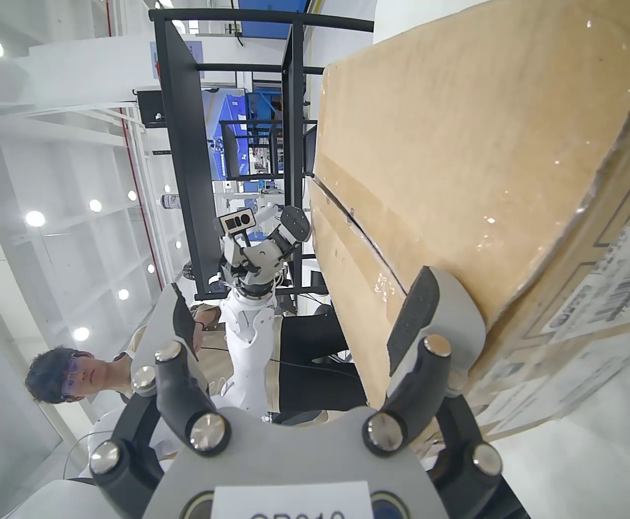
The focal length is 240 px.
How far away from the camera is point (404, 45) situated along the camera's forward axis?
117 mm

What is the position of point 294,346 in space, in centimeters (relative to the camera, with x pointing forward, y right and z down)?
(76.7, -4.6, 28.6)

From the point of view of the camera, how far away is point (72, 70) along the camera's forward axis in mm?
2554

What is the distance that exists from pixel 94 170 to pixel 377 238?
587.4 cm

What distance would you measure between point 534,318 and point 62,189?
5.705 metres

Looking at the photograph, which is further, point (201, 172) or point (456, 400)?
point (201, 172)

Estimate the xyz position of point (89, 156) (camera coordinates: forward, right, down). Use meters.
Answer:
(4.059, -3.948, -1.856)

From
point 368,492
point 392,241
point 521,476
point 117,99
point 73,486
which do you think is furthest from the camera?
point 117,99

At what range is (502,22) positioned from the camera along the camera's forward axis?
0.216 ft

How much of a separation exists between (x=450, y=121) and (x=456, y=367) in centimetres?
9.2

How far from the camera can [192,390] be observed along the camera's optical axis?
6.7 centimetres

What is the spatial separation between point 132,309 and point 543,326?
628.0 cm

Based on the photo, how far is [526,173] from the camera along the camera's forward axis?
0.065m

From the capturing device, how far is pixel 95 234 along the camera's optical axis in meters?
4.219

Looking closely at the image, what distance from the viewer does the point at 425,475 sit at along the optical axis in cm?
4.9

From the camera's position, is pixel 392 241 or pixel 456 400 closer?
pixel 456 400

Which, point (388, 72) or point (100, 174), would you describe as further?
point (100, 174)

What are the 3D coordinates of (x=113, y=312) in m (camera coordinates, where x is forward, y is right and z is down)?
(4.582, -3.841, 1.079)

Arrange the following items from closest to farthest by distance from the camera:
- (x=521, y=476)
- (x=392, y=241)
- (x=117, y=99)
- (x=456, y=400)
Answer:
(x=456, y=400), (x=392, y=241), (x=521, y=476), (x=117, y=99)

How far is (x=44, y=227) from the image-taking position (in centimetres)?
352.5

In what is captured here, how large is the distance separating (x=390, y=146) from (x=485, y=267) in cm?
8.6

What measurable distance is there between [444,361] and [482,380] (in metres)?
0.035

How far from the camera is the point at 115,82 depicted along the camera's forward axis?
266.9 centimetres
